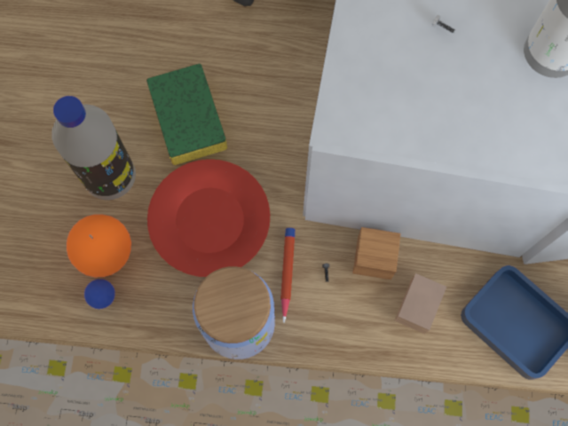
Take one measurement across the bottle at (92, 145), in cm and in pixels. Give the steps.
Physical span ≈ 6.5 cm
Edges: (67, 164), (114, 129)
Span in pixels = sqrt((114 - 67)^2 + (164 - 129)^2) = 59 px
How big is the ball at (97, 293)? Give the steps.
Physical span ≈ 3.4 cm
Edges: (84, 293), (114, 293)
Span in pixels = 114 - 84 = 30 px
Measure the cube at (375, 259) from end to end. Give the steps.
Physical span ≈ 5.5 cm
Edges: (373, 276), (380, 230)
Span in pixels = sqrt((380 - 373)^2 + (276 - 230)^2) = 47 px
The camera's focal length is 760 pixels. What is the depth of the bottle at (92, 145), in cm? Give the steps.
Distance from the camera = focal length * physical span / span in pixels = 760 * 6.5 / 59 = 83.7 cm
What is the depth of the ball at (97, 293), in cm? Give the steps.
Distance from the camera = focal length * physical span / span in pixels = 760 * 3.4 / 30 = 86.1 cm
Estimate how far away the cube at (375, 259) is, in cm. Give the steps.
Distance from the camera = focal length * physical span / span in pixels = 760 * 5.5 / 47 = 88.9 cm
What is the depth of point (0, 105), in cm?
98.6
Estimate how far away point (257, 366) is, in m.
1.768
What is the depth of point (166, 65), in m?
1.004
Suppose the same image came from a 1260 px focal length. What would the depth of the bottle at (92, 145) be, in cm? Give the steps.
Distance from the camera = focal length * physical span / span in pixels = 1260 * 6.5 / 59 = 138.8 cm
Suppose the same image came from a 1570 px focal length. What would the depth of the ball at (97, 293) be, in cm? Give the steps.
Distance from the camera = focal length * physical span / span in pixels = 1570 * 3.4 / 30 = 177.9 cm
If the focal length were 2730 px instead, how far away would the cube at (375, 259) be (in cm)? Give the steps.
Distance from the camera = focal length * physical span / span in pixels = 2730 * 5.5 / 47 = 319.5 cm
